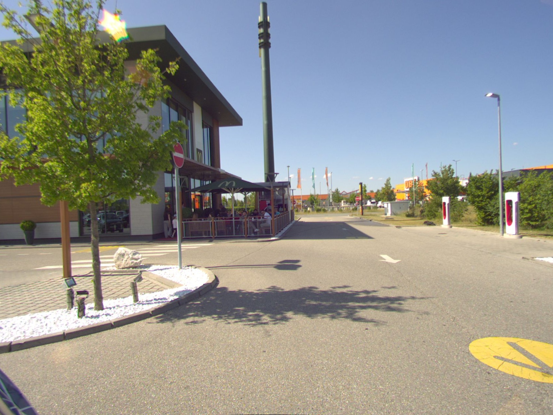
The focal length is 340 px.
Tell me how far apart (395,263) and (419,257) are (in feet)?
4.25

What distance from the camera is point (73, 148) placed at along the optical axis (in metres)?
5.09

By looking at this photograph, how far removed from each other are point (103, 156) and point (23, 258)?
10915 millimetres

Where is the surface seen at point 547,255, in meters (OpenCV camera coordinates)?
(7.36, 1.28, 9.49)

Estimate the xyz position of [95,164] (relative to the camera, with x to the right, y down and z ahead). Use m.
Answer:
(-2.69, -0.62, 5.09)

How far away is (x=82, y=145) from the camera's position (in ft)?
17.4

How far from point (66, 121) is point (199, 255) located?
7.04m

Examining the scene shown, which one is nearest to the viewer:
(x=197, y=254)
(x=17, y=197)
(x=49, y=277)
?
(x=49, y=277)

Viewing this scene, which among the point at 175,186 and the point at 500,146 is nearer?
the point at 175,186

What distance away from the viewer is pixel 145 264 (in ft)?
30.5

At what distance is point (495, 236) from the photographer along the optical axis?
15311mm

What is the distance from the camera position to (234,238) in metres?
16.9

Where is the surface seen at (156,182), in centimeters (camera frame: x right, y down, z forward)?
(-186, -38, 530)

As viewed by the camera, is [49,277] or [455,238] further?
[455,238]

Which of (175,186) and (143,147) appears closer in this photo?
(143,147)

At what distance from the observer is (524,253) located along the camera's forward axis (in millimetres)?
10210

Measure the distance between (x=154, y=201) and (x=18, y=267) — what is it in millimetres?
8354

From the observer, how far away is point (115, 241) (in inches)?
669

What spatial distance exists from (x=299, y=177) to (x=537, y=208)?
198 ft

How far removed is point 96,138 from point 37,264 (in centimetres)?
834

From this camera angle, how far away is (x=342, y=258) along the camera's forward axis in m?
9.63

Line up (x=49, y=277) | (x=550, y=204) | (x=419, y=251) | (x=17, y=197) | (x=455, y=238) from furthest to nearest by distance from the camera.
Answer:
(x=17, y=197) → (x=550, y=204) → (x=455, y=238) → (x=419, y=251) → (x=49, y=277)

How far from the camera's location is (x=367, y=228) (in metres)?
23.6
